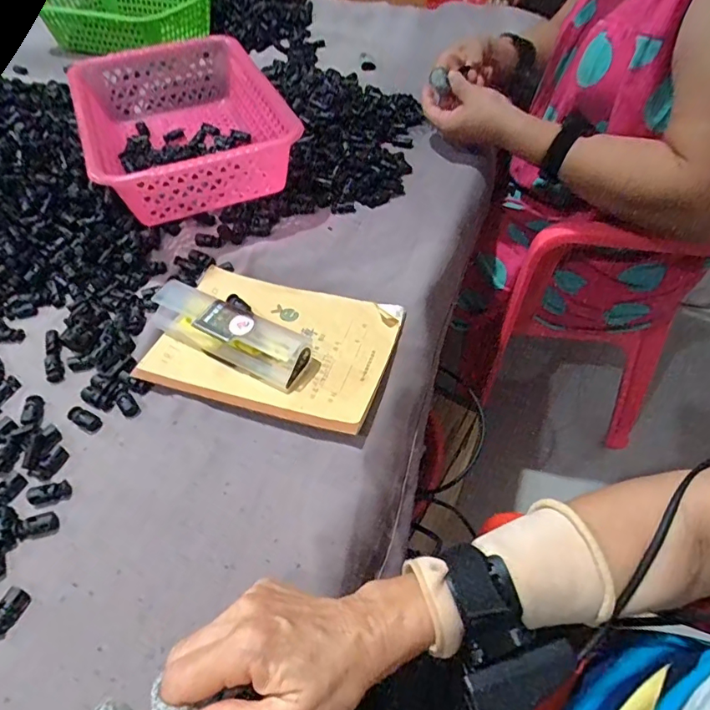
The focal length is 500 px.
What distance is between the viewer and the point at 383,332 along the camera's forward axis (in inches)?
17.81

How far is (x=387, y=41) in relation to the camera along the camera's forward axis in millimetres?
1090

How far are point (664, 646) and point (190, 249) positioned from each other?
52.7 cm

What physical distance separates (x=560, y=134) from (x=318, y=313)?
0.357 metres

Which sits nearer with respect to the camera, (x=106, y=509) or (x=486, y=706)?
(x=486, y=706)

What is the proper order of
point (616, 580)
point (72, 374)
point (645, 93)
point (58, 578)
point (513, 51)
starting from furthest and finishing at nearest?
point (513, 51), point (645, 93), point (72, 374), point (58, 578), point (616, 580)

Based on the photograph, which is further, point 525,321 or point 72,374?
point 525,321

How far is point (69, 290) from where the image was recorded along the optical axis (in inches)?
20.35

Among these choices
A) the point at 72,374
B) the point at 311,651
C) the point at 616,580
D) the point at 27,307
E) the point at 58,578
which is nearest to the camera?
the point at 311,651

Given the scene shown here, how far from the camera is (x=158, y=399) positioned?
0.431 meters

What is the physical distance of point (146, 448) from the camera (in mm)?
403

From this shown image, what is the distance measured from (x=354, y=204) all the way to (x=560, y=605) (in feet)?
1.473

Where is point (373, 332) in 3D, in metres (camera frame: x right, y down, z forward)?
(0.017, -0.020, 0.454)

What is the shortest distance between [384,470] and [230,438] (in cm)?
12.8

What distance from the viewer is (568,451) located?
1059 mm

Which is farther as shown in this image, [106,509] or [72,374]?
[72,374]

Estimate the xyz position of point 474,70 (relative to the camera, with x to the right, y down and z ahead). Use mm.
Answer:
(147, -352, 618)

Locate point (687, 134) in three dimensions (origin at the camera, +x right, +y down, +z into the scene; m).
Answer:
(0.355, -0.236, 0.533)

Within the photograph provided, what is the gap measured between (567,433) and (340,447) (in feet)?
2.543

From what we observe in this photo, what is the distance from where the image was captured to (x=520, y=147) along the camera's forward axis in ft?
2.041

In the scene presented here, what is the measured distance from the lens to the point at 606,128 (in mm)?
729

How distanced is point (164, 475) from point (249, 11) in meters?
0.882

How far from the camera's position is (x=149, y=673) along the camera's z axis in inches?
11.91
